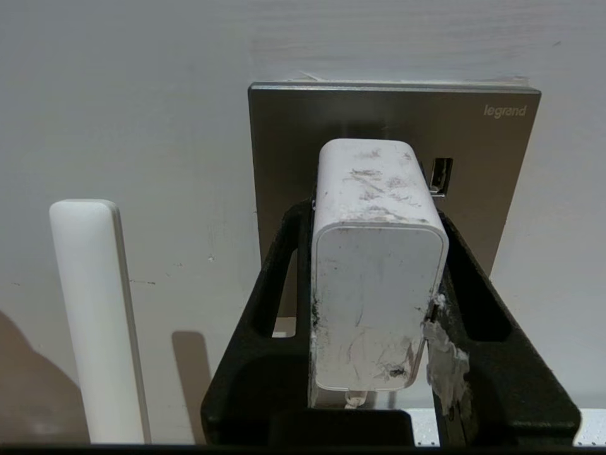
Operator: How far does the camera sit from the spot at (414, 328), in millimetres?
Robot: Close to 105 mm.
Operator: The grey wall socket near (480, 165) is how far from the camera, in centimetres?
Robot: Approximately 13.3 cm.
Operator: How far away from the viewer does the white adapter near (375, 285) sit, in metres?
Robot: Somewhere near 0.098 m.
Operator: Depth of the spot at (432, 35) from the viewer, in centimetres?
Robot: 12.4 cm.
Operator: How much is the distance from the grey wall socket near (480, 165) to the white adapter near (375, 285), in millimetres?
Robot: I'd say 64 mm.
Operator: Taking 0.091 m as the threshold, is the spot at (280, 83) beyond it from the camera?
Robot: yes
